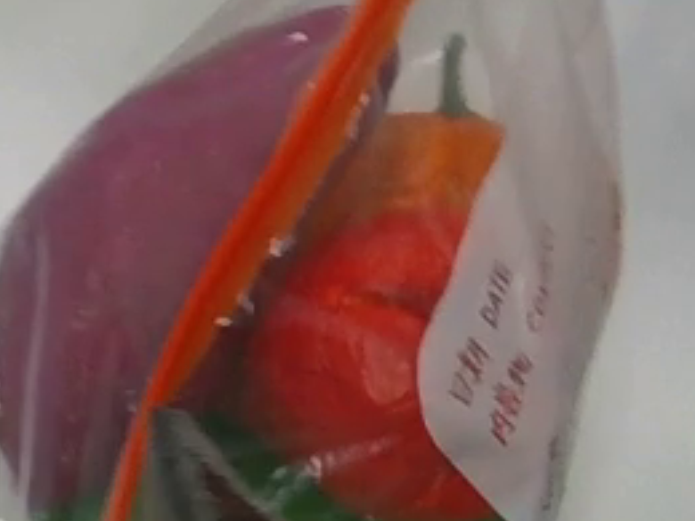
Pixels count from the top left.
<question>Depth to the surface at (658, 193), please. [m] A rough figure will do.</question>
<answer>0.49 m.</answer>
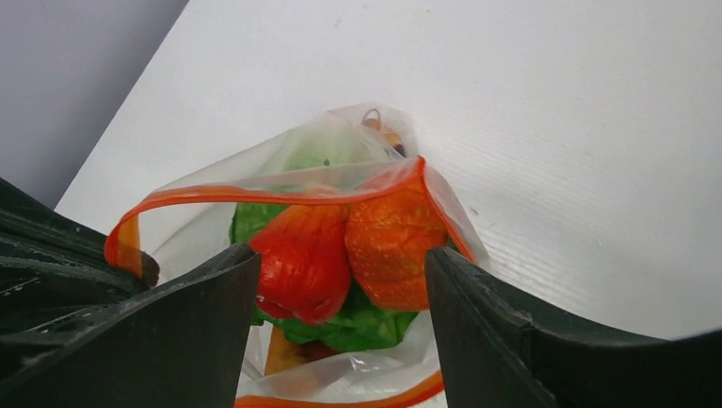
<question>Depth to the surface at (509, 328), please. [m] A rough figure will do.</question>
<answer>0.08 m.</answer>
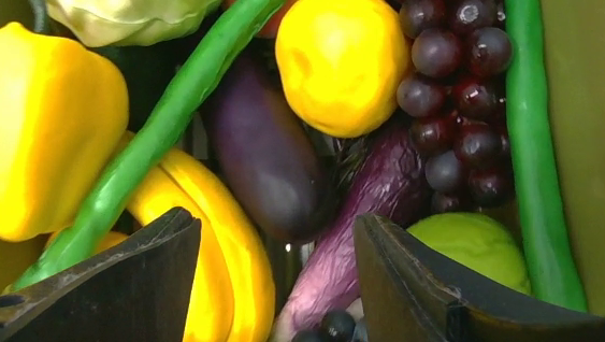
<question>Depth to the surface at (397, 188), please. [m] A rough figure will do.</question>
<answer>0.23 m.</answer>
